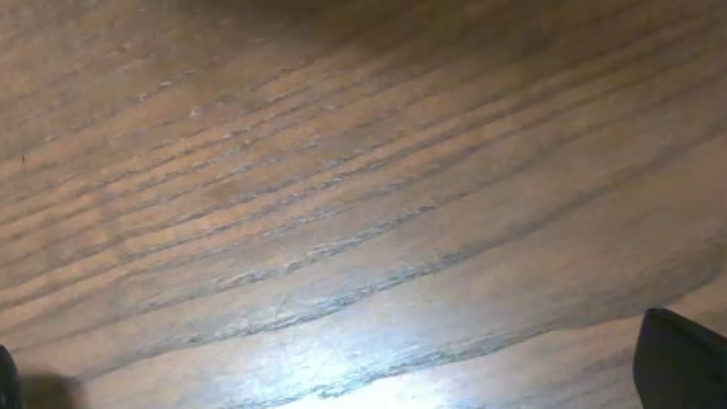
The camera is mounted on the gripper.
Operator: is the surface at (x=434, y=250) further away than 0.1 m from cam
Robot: yes
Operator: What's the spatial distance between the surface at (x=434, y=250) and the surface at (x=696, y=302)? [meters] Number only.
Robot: 0.079
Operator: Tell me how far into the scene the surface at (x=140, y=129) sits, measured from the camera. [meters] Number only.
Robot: 0.183
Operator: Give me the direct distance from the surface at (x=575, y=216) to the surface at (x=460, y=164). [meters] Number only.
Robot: 0.038
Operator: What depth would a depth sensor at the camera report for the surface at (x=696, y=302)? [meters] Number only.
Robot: 0.191
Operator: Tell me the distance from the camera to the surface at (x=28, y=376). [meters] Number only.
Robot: 0.195
